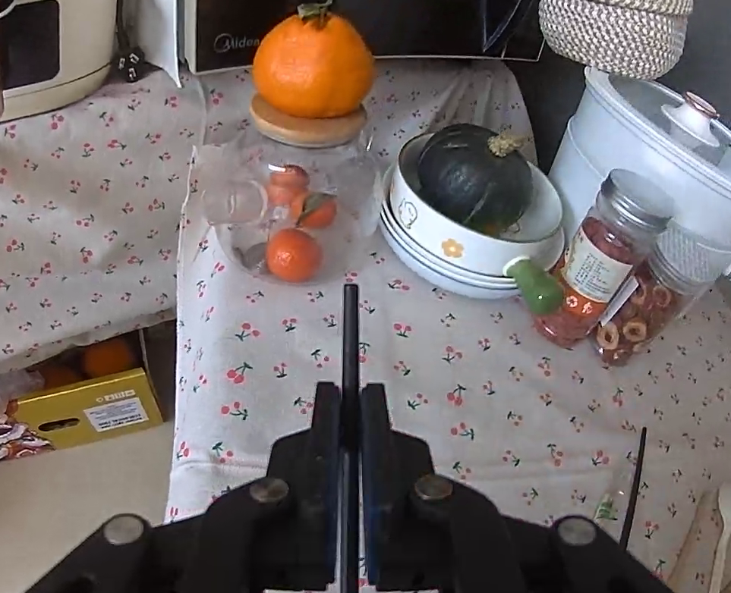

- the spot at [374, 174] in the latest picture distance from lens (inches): 14.5
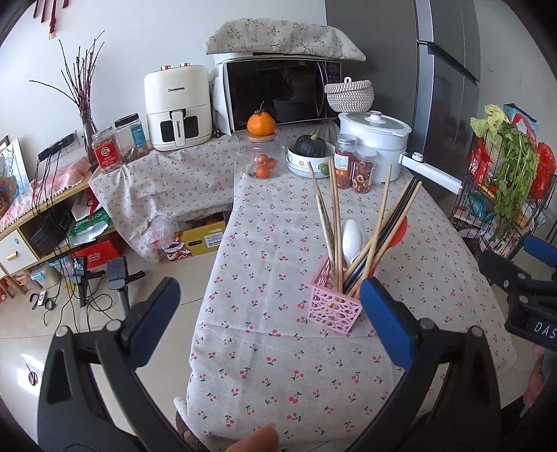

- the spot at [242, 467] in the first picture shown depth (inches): 10.1
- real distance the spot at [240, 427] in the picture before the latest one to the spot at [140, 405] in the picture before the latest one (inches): 12.4
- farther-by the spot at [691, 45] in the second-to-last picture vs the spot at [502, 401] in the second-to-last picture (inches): 5.7
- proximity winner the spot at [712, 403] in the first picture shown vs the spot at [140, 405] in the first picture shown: spot at [712, 403] in the first picture shown
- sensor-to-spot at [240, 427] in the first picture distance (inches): 10.7
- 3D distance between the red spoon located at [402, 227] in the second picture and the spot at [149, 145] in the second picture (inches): 30.8
